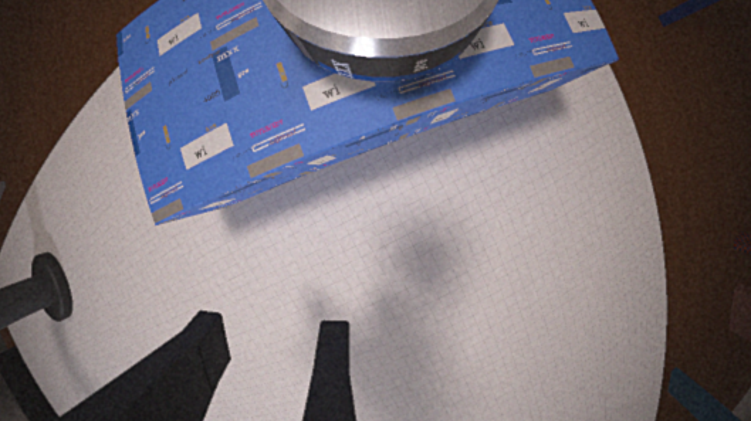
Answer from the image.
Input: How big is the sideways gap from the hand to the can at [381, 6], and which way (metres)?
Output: Right by 0.034 m
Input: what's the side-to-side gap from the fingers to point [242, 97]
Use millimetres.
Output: Left by 20 mm
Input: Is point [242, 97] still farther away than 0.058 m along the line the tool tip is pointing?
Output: No
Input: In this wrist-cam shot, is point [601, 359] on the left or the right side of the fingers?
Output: Right
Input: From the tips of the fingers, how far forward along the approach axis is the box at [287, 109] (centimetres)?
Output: 4.0 cm
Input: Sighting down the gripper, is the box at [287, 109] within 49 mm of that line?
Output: No
